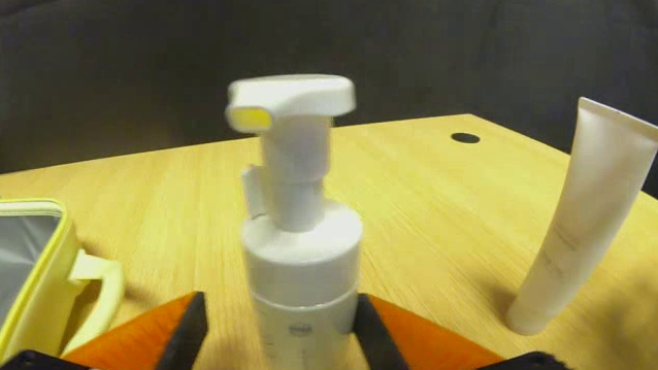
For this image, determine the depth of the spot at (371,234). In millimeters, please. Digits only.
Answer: 308
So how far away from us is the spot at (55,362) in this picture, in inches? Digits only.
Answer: 2.2
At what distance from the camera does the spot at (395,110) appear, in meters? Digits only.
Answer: 0.630
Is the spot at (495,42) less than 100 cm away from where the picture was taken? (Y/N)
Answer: Y
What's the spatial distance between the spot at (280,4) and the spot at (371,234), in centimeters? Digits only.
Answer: 44.9
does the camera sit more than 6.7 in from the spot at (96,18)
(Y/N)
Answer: Y
